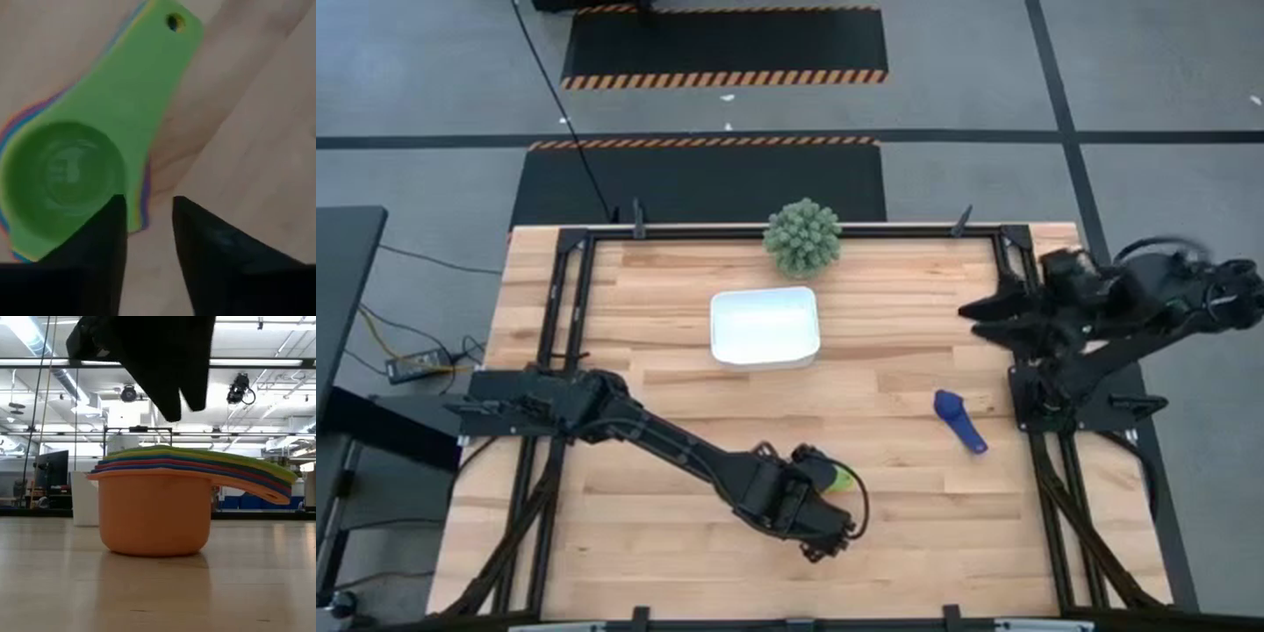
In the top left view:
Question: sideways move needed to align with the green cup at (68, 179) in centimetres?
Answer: 3.8 centimetres left

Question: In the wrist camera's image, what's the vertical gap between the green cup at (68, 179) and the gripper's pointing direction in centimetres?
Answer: 0.2 centimetres up

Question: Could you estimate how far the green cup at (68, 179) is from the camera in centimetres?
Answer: 13.2 centimetres

